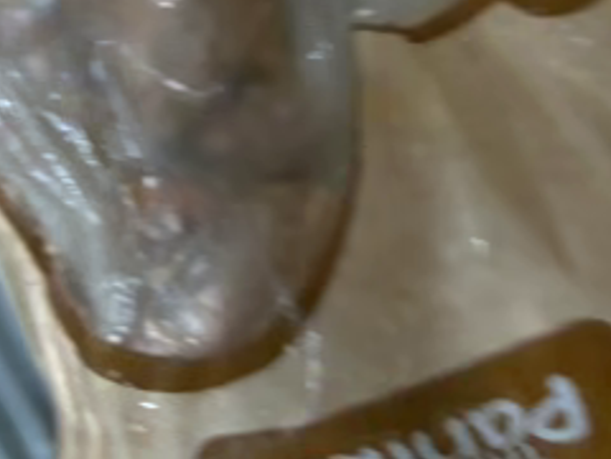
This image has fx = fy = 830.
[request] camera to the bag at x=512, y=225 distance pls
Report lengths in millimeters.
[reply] Roughly 115 millimeters.
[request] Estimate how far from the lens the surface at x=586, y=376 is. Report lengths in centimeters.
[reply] 12.2 centimeters or so.
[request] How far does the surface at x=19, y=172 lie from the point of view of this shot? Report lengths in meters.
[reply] 0.143 meters.
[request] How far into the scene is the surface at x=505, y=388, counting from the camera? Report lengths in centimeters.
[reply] About 12.3 centimeters.
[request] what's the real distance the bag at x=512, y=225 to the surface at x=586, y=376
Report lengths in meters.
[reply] Roughly 0.026 meters in a straight line.
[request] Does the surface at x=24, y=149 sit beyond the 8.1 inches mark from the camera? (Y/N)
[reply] N
